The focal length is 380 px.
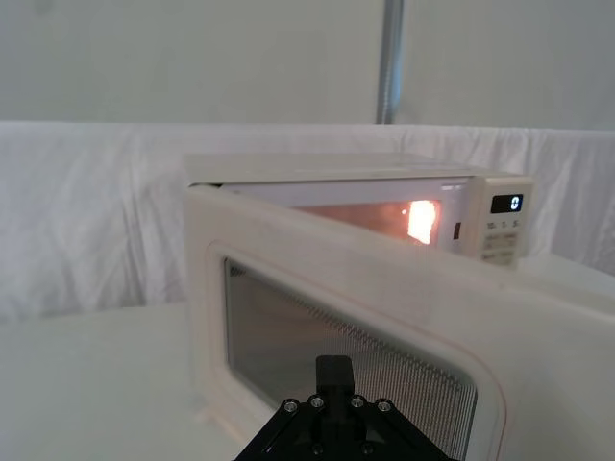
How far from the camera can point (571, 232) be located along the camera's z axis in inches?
41.30

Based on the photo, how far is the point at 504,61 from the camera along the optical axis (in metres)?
1.122

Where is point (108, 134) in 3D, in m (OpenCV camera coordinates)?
(-0.339, -0.161, 0.633)

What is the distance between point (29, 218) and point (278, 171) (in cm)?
45.9

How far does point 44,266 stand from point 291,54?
0.704 meters

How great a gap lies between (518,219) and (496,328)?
1.282 feet

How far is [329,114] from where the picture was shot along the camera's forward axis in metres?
1.004

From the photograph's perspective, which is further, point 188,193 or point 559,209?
point 559,209

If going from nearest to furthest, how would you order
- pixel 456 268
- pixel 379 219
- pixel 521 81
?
pixel 456 268, pixel 379 219, pixel 521 81

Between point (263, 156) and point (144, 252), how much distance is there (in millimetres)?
282

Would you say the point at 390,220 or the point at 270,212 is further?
the point at 390,220

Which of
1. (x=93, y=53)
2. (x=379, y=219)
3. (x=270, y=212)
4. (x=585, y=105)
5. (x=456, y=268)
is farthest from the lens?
(x=585, y=105)

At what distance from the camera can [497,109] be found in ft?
3.823

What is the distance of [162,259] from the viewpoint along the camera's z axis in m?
0.711

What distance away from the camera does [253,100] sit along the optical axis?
934mm

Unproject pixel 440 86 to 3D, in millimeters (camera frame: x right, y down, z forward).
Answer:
(372, -413, 1083)

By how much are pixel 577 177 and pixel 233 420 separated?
105.0 cm

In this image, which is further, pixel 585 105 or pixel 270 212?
pixel 585 105

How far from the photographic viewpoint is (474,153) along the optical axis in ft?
2.894

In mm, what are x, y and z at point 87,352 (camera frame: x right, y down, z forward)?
(-311, 171, 528)

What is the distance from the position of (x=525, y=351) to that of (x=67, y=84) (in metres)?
0.951

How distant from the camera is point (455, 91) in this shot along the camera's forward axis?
1.103 meters

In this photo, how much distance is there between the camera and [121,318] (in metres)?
0.617
